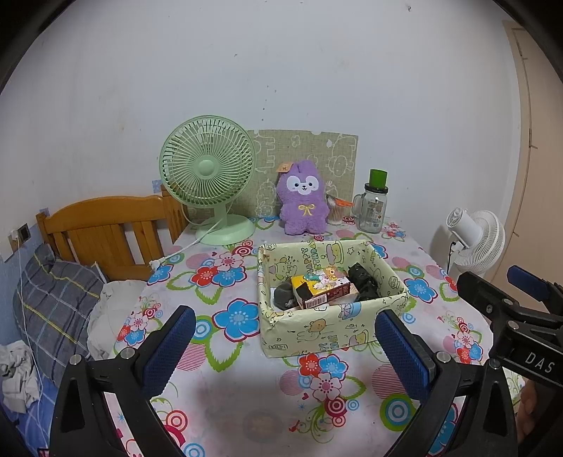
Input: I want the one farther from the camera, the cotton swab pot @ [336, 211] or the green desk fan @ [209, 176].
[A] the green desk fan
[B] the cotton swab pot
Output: [B] the cotton swab pot
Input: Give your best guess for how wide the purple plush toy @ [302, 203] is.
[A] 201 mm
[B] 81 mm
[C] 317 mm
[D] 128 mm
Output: [D] 128 mm
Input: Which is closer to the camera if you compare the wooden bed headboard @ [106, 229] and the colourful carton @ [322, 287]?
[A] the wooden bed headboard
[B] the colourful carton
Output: [B] the colourful carton
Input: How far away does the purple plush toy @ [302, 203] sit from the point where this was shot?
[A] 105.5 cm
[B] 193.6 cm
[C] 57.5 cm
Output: [C] 57.5 cm
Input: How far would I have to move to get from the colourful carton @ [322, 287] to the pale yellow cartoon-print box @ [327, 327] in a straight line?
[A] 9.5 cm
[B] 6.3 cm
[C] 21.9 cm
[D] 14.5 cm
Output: [B] 6.3 cm
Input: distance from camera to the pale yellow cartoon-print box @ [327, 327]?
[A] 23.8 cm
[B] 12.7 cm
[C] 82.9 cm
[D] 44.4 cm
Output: [A] 23.8 cm
